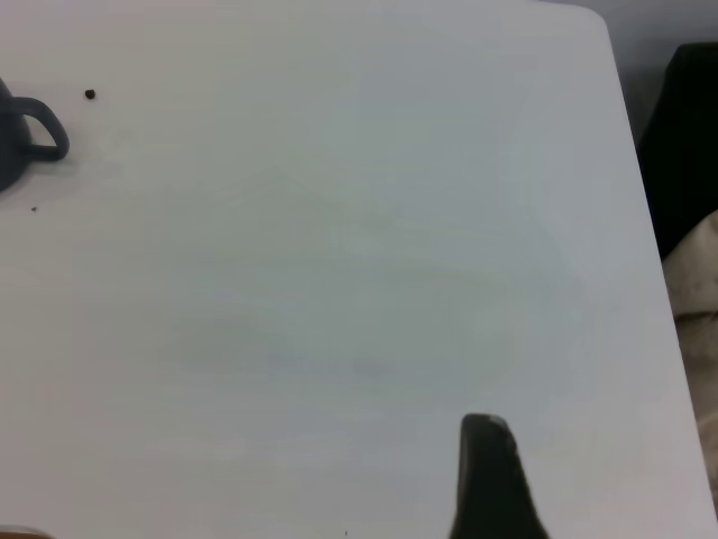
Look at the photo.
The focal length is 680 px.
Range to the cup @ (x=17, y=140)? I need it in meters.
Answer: Somewhere near 0.563 metres.
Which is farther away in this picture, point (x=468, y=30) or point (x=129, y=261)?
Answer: Looks like point (x=468, y=30).
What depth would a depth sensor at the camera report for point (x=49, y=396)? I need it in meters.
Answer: Close to 0.484 metres.
